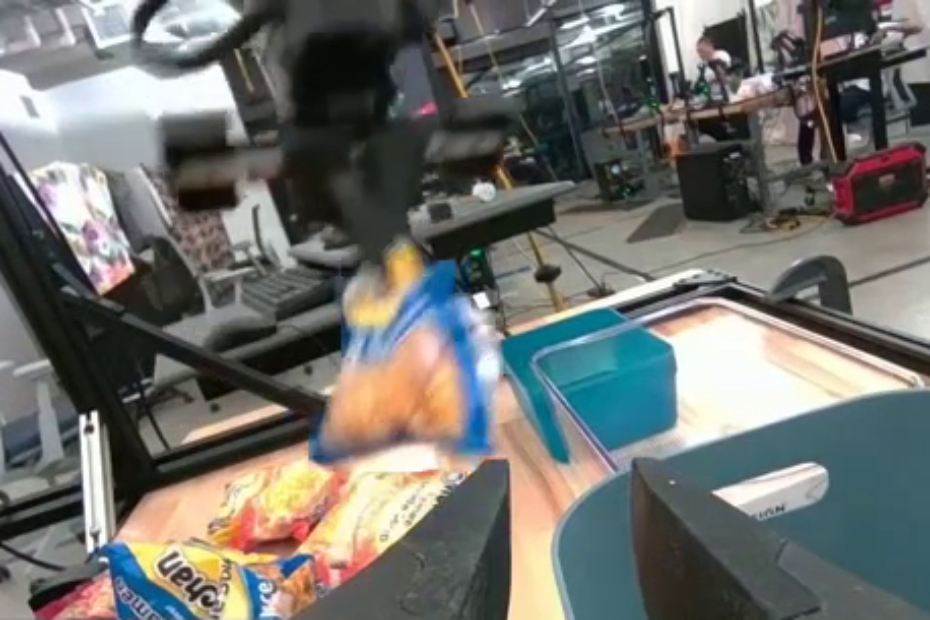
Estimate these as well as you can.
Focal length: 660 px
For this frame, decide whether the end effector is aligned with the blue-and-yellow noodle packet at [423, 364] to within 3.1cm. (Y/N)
N.
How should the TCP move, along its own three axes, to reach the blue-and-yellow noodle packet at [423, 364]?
Left 5.3cm, down 4.9cm, forward 19.0cm.
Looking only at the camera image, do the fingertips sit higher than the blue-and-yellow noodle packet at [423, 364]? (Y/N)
N.
